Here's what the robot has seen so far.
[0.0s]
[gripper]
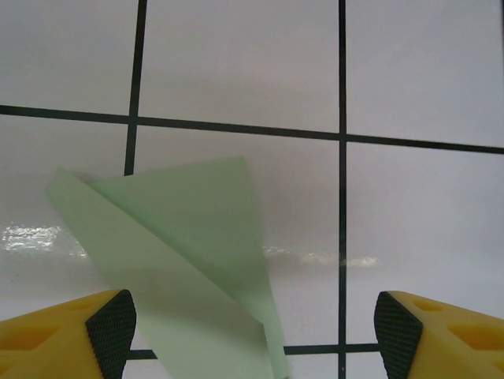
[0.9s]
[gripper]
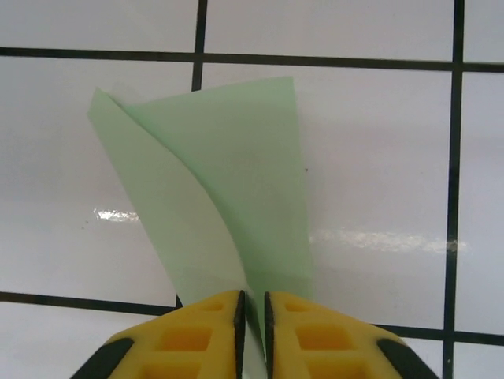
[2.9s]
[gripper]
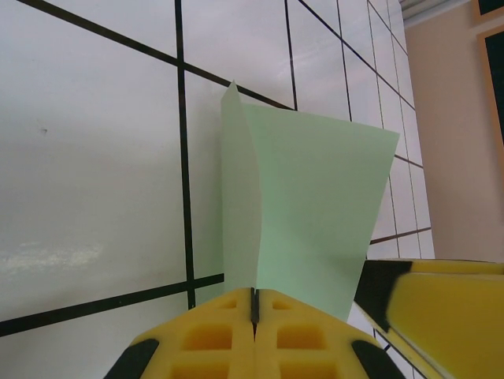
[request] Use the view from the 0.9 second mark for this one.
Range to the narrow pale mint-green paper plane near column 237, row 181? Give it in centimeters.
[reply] 11.8
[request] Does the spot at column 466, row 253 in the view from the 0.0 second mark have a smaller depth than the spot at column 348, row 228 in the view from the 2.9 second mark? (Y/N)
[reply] N
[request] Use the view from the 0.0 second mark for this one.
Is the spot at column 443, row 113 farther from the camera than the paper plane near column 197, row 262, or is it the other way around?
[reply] spot at column 443, row 113
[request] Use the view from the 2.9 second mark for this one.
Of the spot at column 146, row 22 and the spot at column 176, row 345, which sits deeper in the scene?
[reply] spot at column 146, row 22
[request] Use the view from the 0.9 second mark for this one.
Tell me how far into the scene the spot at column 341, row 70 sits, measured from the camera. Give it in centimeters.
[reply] 12.0
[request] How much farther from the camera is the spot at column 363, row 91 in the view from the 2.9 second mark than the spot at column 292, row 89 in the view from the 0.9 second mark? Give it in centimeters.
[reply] 21.8
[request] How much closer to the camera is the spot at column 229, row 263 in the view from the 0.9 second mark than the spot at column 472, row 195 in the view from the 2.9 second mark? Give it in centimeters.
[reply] 41.0
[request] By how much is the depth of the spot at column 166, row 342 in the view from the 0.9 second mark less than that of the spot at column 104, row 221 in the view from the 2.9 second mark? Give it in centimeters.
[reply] 4.0
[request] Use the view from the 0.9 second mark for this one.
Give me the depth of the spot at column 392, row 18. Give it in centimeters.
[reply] 12.0
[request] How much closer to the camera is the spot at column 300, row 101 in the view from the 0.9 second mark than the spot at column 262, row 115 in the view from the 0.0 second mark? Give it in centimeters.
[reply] 2.9
